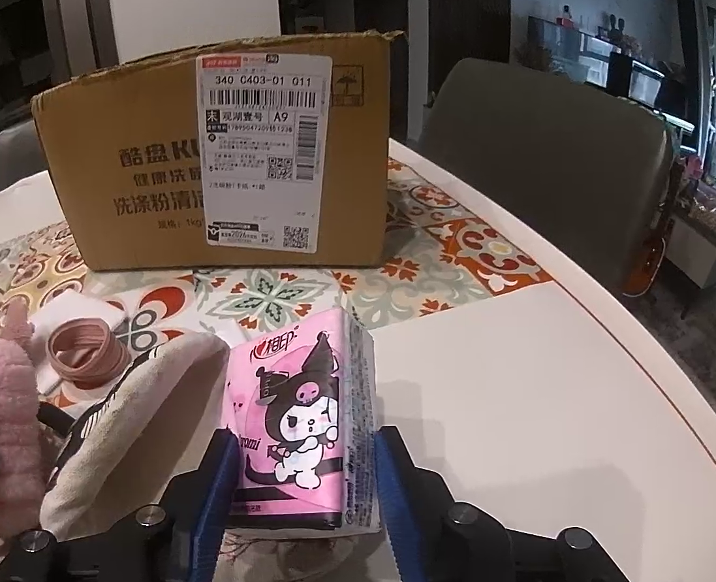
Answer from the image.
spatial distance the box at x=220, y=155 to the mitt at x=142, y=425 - 16 centimeters
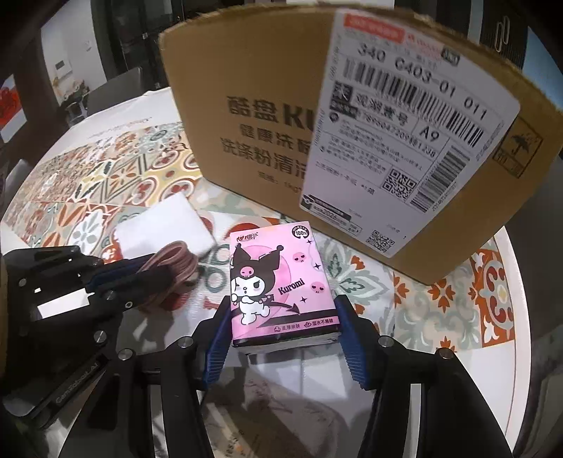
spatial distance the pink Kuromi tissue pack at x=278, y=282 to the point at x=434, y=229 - 9 centimeters
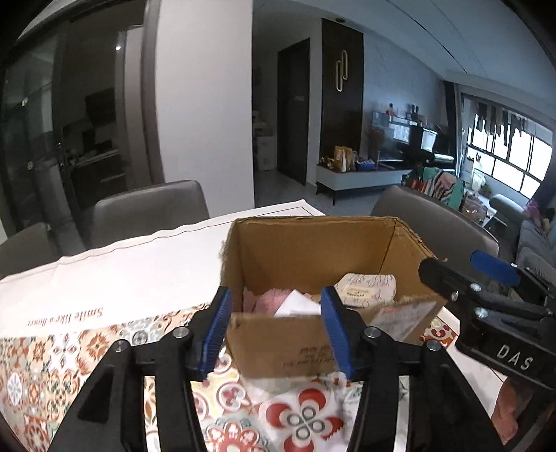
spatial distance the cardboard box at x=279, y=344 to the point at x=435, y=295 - 15 centimeters
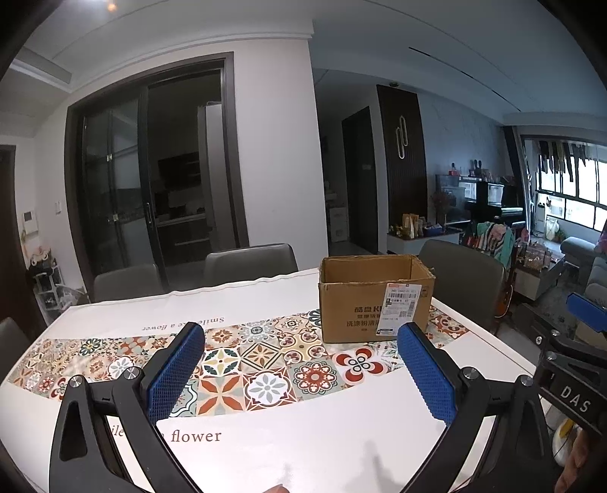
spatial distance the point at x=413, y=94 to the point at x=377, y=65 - 78 centimeters
